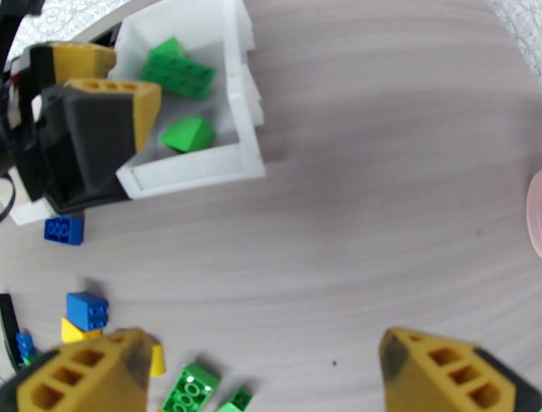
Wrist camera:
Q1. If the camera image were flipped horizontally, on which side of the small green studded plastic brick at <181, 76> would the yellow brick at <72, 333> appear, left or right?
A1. Right

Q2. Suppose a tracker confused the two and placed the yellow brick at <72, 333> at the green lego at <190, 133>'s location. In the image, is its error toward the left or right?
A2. Right

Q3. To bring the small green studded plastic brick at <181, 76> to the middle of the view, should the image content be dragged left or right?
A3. Right

